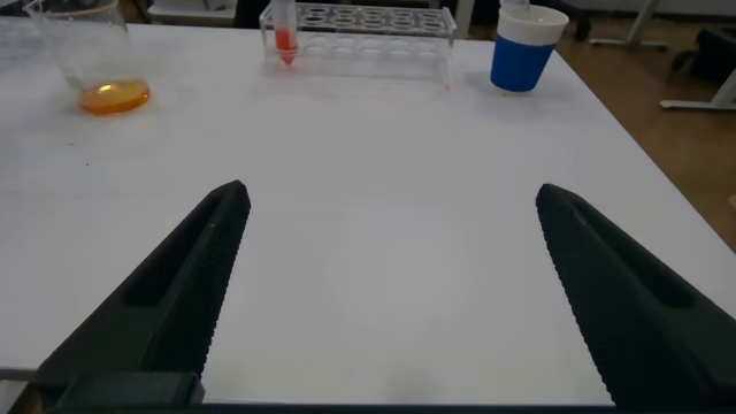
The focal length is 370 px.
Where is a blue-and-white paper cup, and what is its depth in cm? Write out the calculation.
Location: (530, 29)
Edges: (496, 44), (550, 52)
Apparent span = √((550 - 496)² + (52 - 44)²) = 55 px
Physical span ≈ 6.3 cm
Depth = focal length · physical span / apparent span = 370 · 6.3 / 55 = 42.4 cm
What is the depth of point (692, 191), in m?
1.50
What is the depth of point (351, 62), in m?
0.53
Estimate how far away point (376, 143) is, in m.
0.39
